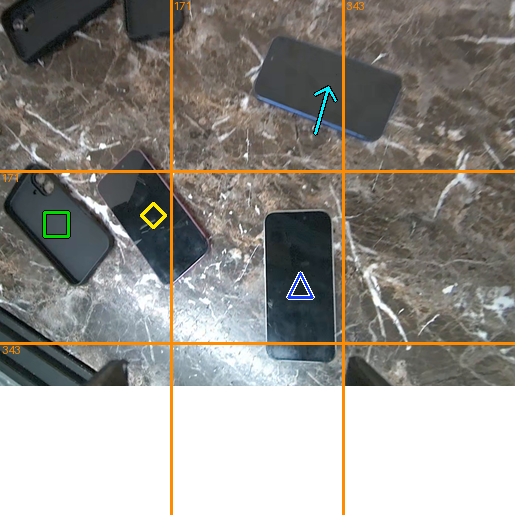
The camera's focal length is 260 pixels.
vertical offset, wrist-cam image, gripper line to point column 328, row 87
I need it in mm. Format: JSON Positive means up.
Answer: {"up_mm": 90}
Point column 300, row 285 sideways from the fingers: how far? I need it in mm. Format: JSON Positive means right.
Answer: {"right_mm": 69}
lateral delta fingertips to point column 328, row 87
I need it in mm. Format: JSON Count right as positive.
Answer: {"right_mm": 102}
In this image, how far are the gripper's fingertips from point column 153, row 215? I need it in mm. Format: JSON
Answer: {"answer_mm": 231}
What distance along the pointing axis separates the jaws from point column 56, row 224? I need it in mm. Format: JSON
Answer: {"answer_mm": 230}
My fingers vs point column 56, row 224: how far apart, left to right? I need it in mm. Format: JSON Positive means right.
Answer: {"right_mm": -224}
